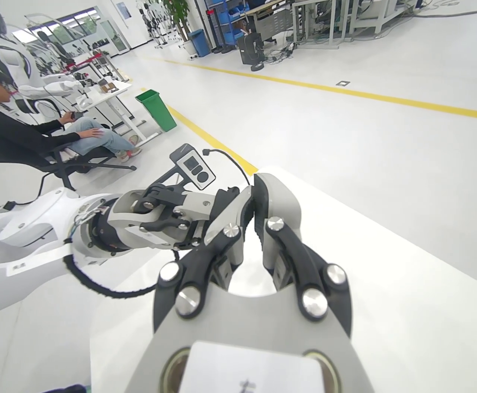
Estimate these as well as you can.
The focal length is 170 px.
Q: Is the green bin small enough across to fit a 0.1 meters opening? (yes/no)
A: No
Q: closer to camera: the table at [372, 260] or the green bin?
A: The table
